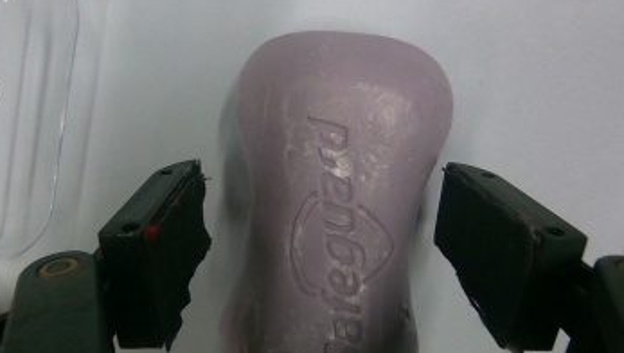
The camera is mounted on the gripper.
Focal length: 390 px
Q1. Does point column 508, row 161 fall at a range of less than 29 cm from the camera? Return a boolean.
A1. True

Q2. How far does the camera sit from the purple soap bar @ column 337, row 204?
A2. 8.4 cm.

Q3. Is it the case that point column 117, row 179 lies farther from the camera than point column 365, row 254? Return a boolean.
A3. True

